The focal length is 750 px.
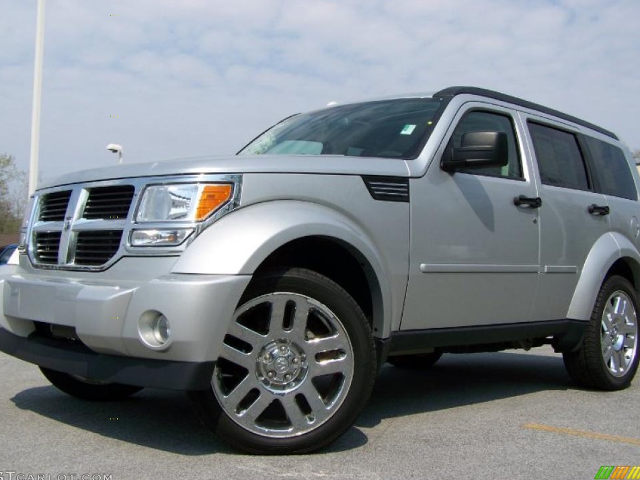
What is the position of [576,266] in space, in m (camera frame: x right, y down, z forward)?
(1.75, 0.18, 5.14)

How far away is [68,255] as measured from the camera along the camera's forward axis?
3578mm

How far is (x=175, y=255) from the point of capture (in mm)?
3154

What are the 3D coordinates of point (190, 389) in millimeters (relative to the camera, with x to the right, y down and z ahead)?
(-517, 597, 3012)

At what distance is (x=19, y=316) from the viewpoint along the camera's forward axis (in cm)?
360

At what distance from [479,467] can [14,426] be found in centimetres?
229

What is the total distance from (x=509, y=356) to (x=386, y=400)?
3296mm

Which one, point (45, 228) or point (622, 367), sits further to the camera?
point (622, 367)

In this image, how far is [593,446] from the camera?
3.70 m

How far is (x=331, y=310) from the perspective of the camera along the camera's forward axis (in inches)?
135

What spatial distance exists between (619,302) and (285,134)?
277 cm

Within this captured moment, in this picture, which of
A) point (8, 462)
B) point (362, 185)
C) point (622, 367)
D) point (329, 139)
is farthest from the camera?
point (622, 367)

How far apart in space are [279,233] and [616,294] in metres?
3.35

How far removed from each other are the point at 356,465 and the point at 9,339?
1848mm

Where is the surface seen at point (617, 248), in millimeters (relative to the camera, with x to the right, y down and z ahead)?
(2163, 61, 5484)

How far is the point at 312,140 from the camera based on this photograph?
4730 mm

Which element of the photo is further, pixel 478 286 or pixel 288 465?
pixel 478 286

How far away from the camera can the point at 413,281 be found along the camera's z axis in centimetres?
396

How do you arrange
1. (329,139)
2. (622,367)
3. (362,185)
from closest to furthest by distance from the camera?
(362,185), (329,139), (622,367)

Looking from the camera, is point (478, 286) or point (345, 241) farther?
point (478, 286)

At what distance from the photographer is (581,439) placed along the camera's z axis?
151 inches

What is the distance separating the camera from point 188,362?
301 cm

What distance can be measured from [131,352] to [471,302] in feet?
6.72
